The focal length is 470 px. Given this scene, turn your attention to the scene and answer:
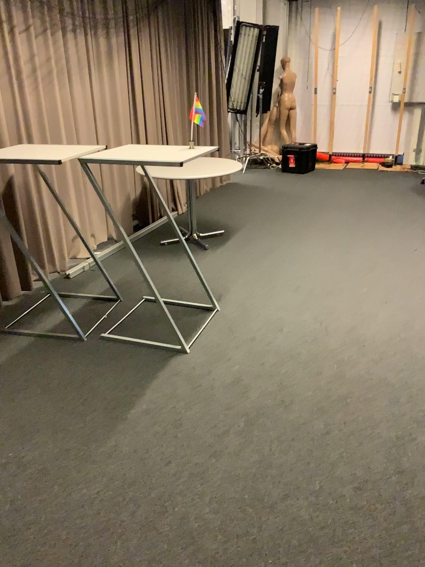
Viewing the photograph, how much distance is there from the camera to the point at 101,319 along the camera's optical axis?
3.15m

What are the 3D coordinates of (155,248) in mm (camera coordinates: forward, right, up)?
(4449, -535, 276)

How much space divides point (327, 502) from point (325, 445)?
0.31 metres

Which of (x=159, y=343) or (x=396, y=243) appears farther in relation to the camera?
(x=396, y=243)

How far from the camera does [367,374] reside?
2.51 metres

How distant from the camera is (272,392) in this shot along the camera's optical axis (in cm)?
240

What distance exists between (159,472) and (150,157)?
1.73m

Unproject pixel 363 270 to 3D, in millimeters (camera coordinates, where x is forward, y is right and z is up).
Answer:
(3855, 1241, 58)

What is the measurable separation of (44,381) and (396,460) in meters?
1.76

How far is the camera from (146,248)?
4449 millimetres

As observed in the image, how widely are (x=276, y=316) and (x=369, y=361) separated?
71cm

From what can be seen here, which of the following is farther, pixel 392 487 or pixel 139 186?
pixel 139 186

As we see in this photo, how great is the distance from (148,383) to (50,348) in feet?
2.40

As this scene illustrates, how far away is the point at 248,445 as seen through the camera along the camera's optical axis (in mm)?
2047

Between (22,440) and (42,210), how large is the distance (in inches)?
79.6

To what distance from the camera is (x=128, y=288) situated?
3.61 meters

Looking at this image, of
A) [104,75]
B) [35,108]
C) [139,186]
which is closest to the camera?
[35,108]

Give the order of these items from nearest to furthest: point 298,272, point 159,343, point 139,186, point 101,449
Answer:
point 101,449, point 159,343, point 298,272, point 139,186

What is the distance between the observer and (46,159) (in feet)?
9.67

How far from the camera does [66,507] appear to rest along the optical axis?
69.4 inches

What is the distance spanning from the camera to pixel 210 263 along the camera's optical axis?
4.06 meters

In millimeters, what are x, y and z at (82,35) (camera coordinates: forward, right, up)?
(3816, -1051, 1960)

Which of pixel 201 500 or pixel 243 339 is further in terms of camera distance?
pixel 243 339
